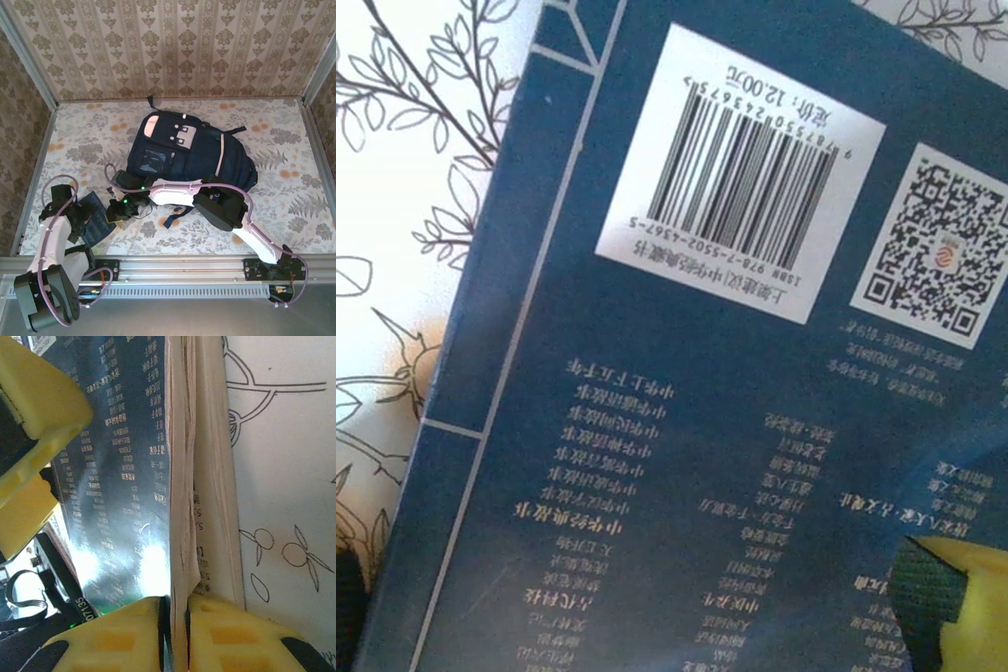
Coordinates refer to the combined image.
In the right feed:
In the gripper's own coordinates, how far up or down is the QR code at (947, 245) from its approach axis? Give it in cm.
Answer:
up: 4.7 cm
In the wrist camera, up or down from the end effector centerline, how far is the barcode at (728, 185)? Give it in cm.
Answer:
up: 5.7 cm
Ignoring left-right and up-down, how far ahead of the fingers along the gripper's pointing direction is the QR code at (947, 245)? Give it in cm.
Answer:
about 2.3 cm
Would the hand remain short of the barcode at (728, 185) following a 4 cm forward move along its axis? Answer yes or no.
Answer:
no
